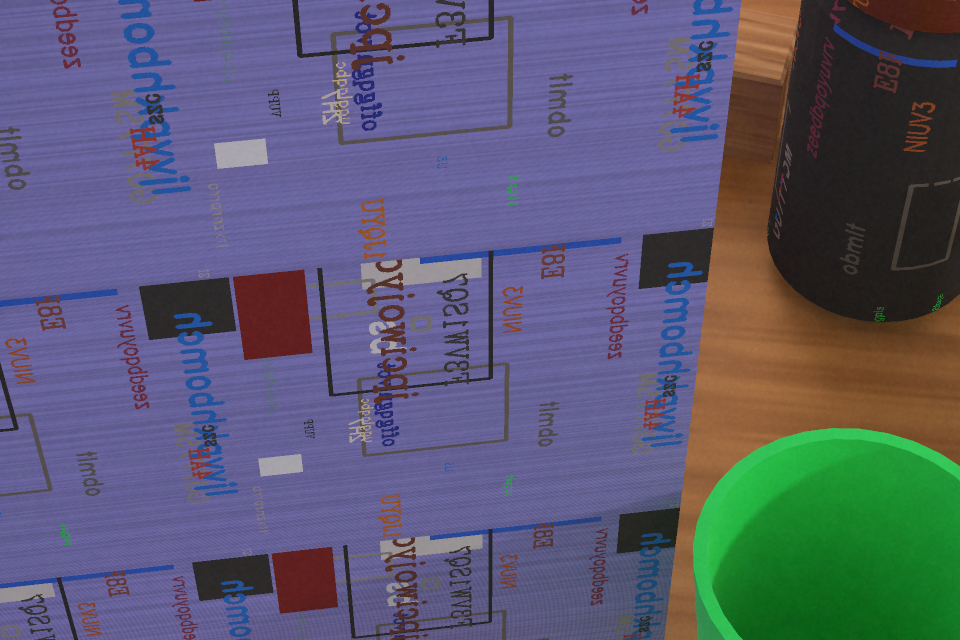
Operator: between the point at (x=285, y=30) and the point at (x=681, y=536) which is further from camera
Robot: point at (x=681, y=536)
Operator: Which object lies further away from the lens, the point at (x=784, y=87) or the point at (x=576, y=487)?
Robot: point at (x=784, y=87)
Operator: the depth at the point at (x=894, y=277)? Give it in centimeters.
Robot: 62.1
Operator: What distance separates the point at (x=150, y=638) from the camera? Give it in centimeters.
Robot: 50.6
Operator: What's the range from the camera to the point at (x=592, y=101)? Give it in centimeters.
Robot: 38.7
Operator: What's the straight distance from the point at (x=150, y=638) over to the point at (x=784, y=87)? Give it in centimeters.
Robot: 27.0
